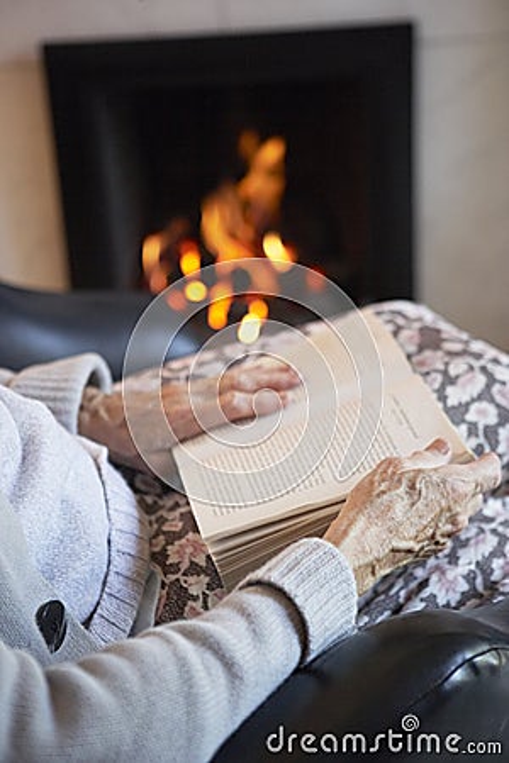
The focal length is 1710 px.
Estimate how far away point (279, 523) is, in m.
1.202
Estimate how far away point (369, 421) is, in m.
1.274
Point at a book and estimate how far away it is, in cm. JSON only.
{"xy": [309, 441], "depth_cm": 126.6}
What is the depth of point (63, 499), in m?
1.185
